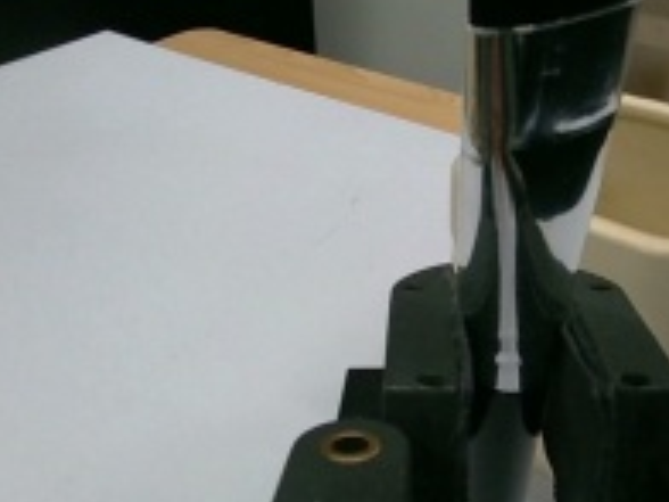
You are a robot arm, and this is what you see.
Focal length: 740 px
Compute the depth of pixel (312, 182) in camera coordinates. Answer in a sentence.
The distance from the camera to pixel (312, 182) comes out to 428 millimetres.
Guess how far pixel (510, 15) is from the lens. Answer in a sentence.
Pixel (510, 15) is at a depth of 64 millimetres.
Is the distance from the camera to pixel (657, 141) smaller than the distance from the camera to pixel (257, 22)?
Yes
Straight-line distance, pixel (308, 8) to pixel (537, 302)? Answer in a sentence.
The vector from pixel (308, 8) to pixel (537, 302) has a length of 1698 millimetres.
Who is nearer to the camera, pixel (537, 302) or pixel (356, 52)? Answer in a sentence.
Of pixel (537, 302) and pixel (356, 52), the lower depth value goes to pixel (537, 302).
